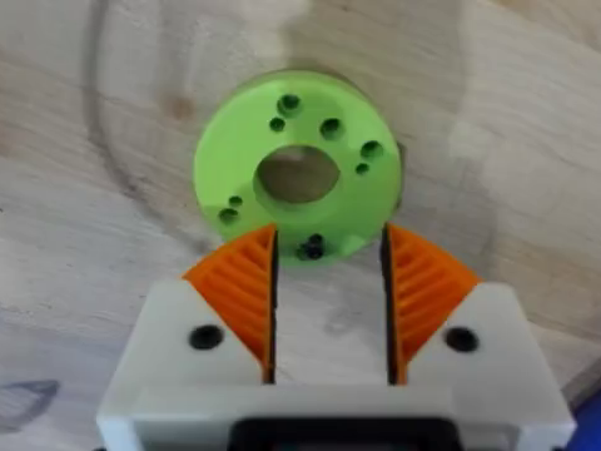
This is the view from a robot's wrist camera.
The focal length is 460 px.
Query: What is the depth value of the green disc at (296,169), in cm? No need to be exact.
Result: 21 centimeters
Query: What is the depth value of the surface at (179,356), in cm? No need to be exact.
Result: 14 centimeters
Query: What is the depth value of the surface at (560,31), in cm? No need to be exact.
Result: 18 centimeters
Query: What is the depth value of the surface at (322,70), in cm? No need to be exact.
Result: 19 centimeters
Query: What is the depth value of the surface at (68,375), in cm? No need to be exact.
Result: 29 centimeters
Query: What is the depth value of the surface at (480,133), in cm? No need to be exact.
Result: 20 centimeters
